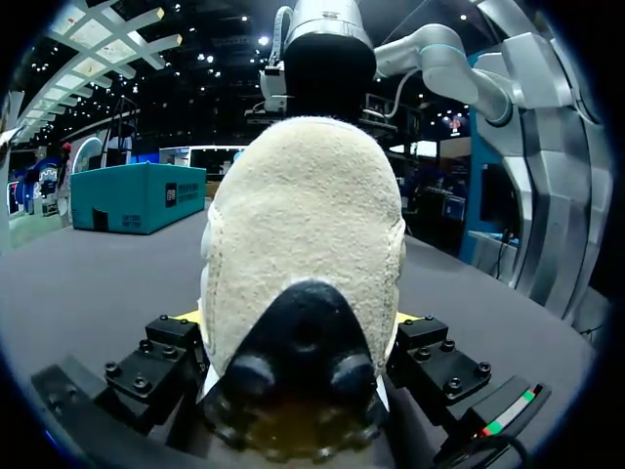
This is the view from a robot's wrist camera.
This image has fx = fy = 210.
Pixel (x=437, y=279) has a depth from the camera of 237 mm.
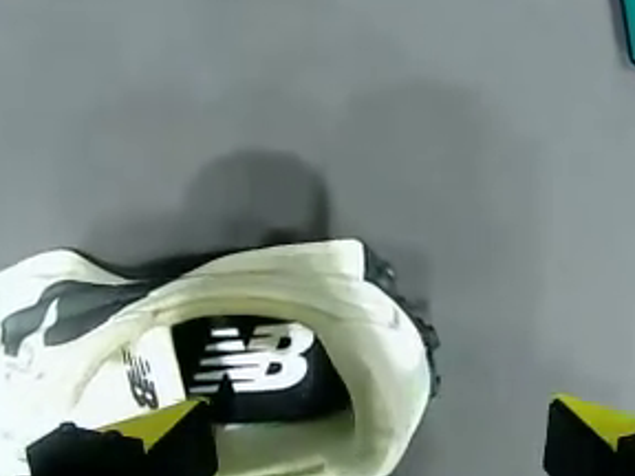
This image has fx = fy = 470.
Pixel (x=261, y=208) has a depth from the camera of 231 mm.
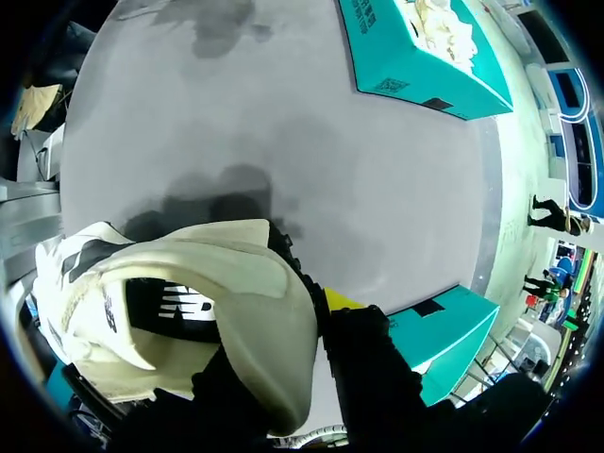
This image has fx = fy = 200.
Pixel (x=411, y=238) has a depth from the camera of 314 mm.
